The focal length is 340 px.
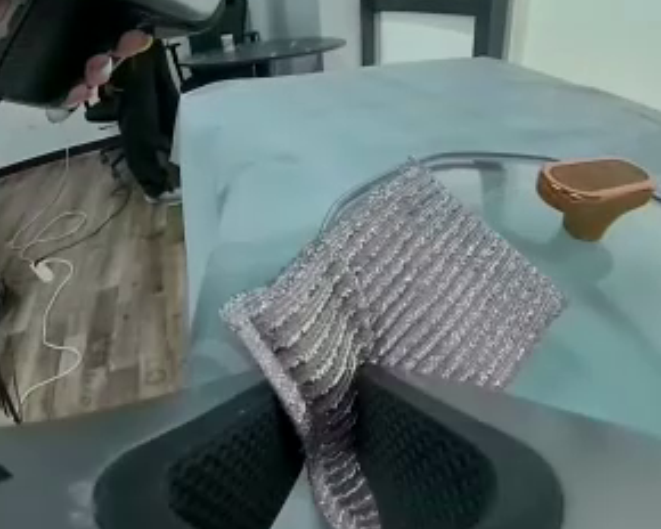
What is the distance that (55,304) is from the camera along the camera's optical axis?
1193 millimetres

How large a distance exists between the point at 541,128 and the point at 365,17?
175.7 cm

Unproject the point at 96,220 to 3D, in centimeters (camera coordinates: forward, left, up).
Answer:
(166.5, 127.7, 20.2)

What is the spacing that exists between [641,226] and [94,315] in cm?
148.5

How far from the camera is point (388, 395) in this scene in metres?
0.10

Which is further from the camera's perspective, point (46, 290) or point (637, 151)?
point (46, 290)

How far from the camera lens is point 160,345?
42.49 inches

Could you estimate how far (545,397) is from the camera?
152mm

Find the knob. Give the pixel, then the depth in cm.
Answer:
(593, 190), 13.5 cm

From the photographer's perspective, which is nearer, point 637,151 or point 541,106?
point 637,151

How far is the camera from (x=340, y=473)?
0.381 feet

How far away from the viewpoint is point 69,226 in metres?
1.62

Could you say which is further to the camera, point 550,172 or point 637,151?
point 637,151

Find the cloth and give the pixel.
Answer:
(402, 293)

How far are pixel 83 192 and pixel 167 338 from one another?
149.6 centimetres

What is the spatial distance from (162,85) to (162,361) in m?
1.36

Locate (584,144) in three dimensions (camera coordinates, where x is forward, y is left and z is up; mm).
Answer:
(331, -299, 128)

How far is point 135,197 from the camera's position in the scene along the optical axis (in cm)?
182.6

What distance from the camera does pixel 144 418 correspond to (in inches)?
2.91
